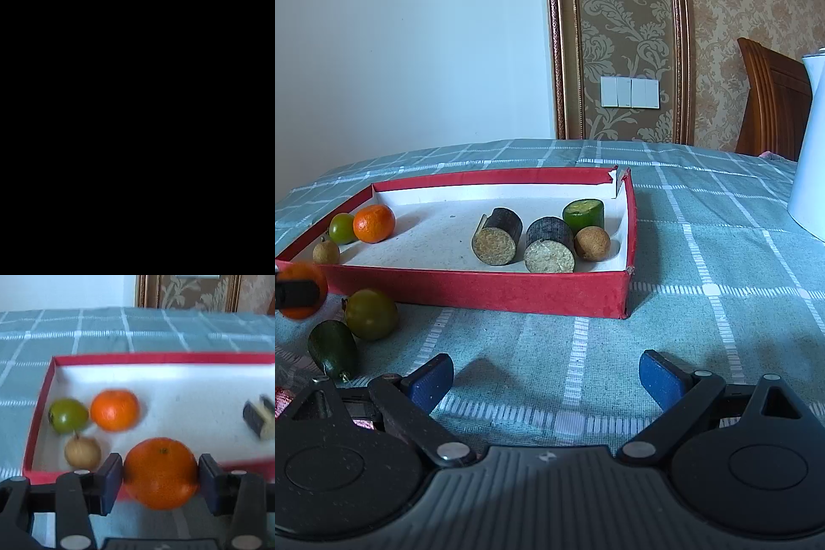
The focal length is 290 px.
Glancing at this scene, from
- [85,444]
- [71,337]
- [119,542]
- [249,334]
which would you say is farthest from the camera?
[249,334]

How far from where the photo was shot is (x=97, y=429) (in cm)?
27.4

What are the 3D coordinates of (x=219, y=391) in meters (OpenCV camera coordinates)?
(0.098, -0.025, 0.339)

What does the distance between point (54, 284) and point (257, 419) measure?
2.484 feet

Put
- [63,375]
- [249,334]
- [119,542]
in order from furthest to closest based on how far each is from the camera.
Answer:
[249,334], [63,375], [119,542]

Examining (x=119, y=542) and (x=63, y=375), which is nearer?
(x=119, y=542)

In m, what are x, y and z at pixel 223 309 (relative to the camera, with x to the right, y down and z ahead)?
(0.307, -0.372, 0.975)

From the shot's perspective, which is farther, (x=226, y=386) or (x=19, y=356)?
(x=19, y=356)

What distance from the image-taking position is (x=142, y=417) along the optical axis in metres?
0.292

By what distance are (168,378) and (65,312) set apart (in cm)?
35.8

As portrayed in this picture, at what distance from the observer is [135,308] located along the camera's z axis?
0.623 meters

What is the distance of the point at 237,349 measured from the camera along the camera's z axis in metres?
0.468

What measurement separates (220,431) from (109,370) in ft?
0.489

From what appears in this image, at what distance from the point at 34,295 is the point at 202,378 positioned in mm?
660

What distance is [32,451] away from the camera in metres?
0.210

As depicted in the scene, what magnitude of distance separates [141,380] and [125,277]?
24.77 inches

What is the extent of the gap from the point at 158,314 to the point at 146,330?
0.354 ft

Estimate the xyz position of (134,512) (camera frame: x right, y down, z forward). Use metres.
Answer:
(-0.003, 0.072, 0.201)

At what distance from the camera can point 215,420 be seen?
0.961 ft

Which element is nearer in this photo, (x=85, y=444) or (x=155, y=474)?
(x=155, y=474)

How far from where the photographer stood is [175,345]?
1.523 ft

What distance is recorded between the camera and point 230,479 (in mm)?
107

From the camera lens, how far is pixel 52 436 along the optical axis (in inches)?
10.23
